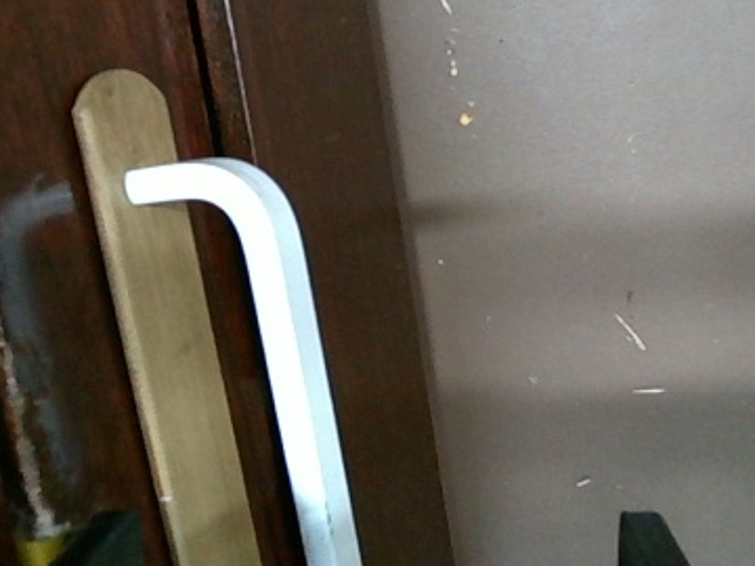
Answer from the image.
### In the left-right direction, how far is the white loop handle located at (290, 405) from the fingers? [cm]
left: 2.0 cm

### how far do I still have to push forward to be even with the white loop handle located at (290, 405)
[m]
0.010 m

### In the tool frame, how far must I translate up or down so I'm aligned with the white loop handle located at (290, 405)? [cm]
up: 2.3 cm

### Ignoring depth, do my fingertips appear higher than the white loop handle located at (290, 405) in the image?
no

